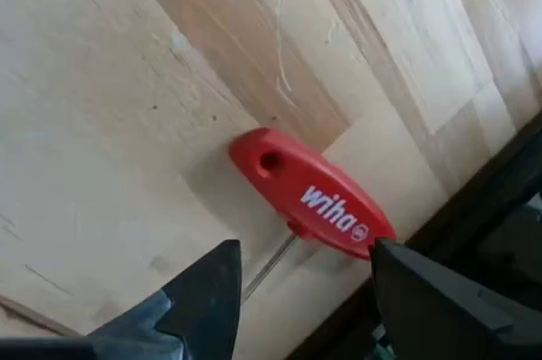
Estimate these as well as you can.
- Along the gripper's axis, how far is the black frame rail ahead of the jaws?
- 6.1 centimetres
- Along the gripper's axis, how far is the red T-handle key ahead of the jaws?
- 2.4 centimetres
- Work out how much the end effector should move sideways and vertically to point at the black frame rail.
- right by 8.7 centimetres, up by 0.6 centimetres
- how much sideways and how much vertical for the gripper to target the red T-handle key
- right by 0.3 centimetres, up by 0.7 centimetres
